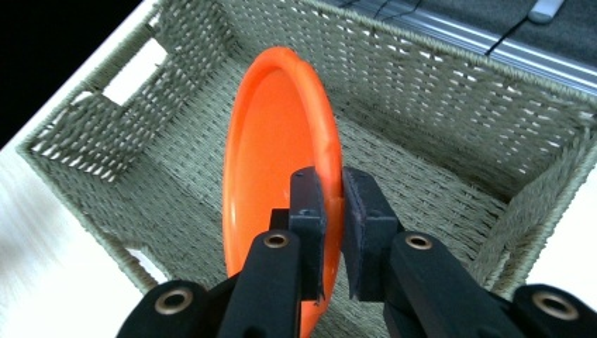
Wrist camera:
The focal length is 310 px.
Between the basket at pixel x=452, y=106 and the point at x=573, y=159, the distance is 9.3 cm.
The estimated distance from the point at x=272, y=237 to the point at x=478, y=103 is 22.8 cm.
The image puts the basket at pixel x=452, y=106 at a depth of 25.7 cm.
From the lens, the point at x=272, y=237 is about 7.2 cm away.
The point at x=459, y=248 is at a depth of 27.0 cm.
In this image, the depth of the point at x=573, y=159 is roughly 18.7 cm.
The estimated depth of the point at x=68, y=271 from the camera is 36.5 cm.
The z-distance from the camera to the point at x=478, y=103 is 23.5 cm.
